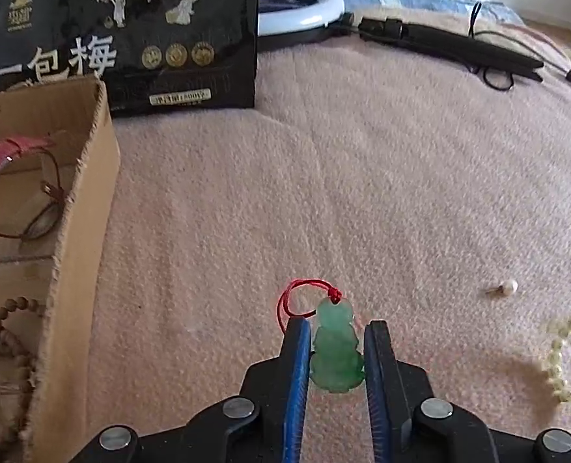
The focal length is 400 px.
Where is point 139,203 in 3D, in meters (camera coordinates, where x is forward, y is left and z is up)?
(0.234, 0.090, 0.017)

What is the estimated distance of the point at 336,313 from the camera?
0.123 meters

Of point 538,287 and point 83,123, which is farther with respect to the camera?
point 83,123

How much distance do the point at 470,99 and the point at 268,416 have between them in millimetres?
342

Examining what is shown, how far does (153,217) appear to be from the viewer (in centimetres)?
22.6

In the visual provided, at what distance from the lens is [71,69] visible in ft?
0.836

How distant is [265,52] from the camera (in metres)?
0.356

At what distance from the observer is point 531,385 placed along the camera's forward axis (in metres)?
0.164

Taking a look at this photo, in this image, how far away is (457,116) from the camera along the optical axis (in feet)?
1.009

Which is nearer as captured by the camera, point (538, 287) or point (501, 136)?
point (538, 287)

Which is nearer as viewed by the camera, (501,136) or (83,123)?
(83,123)

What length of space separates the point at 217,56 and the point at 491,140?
0.223 meters

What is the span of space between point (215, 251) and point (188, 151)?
3.39 inches

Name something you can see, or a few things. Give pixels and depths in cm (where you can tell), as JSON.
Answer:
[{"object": "open cardboard box", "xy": [78, 236], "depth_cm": 16.0}, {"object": "white ring light", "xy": [295, 15]}, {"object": "green pendant", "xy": [335, 354], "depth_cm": 11.4}, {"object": "pink blanket", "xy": [398, 184], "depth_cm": 25.0}, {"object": "black pouch", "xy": [117, 21], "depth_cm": 24.3}, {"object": "red strap", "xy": [6, 190], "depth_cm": 23.2}]

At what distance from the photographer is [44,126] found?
0.229 m

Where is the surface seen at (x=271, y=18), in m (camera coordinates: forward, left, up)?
(0.334, 0.018, 0.196)

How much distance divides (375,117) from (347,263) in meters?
0.141

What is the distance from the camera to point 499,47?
0.359 meters
